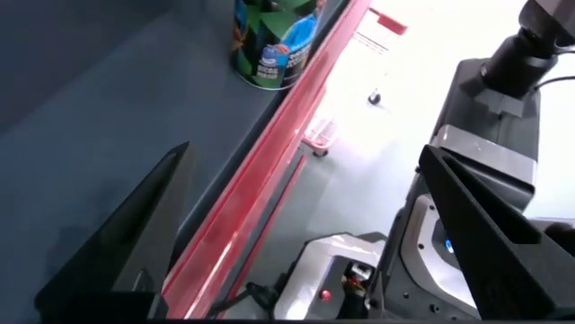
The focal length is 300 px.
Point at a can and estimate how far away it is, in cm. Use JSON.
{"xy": [276, 23], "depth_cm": 21.3}
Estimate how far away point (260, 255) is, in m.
1.11
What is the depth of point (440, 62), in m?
1.96
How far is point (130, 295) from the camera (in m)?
0.07
